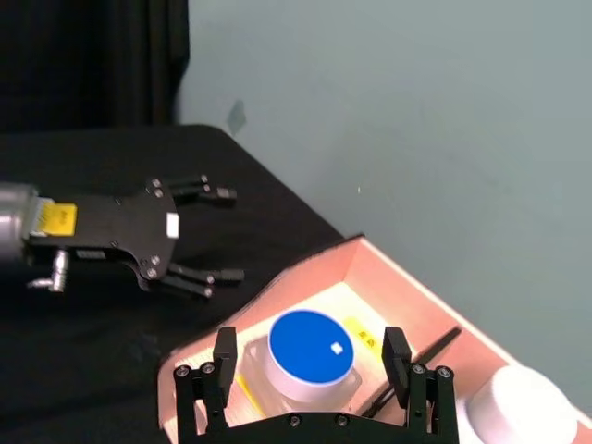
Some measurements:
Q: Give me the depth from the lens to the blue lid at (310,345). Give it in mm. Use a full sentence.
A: The image puts the blue lid at (310,345) at a depth of 217 mm.
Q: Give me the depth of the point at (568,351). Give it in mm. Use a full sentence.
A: The image puts the point at (568,351) at a depth of 362 mm.
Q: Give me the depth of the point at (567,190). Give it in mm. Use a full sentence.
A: The image puts the point at (567,190) at a depth of 331 mm.
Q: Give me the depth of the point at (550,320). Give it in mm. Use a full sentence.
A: The image puts the point at (550,320) at a depth of 368 mm.
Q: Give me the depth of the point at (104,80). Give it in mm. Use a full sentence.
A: The image puts the point at (104,80) at a depth of 854 mm.
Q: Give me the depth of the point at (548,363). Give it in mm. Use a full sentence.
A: The image puts the point at (548,363) at a depth of 380 mm.
